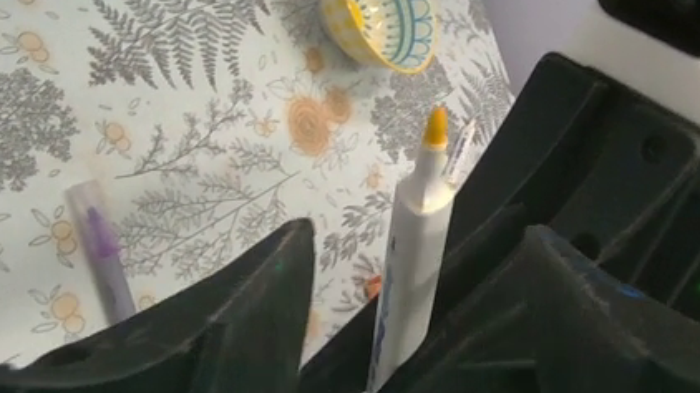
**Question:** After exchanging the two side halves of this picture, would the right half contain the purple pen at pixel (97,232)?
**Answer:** Yes.

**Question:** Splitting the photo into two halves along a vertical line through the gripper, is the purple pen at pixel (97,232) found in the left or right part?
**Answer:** Left.

